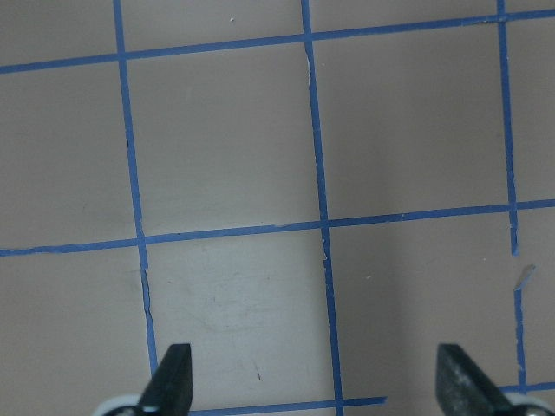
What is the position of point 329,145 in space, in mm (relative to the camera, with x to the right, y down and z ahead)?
(61, -80, 514)

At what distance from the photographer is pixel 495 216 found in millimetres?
514

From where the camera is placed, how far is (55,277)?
20.84 inches

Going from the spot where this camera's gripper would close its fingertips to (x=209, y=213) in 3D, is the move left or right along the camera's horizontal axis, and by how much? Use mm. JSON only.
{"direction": "left", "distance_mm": 105}

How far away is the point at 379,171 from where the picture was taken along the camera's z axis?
1.685 ft

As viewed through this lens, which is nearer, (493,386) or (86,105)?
(493,386)

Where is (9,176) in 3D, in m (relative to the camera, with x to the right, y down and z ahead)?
(-0.356, -0.041, 0.524)

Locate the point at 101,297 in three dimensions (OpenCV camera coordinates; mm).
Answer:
(-238, 119, 529)

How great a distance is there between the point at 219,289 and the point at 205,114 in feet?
0.74

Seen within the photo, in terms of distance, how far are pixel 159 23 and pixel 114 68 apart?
0.265 ft

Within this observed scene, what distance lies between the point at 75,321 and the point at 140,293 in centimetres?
9.6

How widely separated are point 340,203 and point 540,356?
0.33 metres

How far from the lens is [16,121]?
520 mm

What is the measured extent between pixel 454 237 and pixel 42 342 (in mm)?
561

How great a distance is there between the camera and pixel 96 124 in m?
0.52

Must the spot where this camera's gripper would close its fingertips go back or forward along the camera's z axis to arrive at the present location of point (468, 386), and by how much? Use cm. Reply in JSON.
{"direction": "back", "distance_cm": 4.0}

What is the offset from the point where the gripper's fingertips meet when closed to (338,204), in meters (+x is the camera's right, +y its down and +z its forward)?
(0.062, -0.062, 0.356)

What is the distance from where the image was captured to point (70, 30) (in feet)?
1.68

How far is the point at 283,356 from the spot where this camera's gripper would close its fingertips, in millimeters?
393

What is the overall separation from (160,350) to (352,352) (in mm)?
253

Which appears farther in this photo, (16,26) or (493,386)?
(16,26)

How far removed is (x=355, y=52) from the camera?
1.664ft

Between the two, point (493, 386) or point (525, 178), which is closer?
point (493, 386)

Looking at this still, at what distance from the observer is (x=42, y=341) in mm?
534

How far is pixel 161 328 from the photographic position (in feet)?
1.74
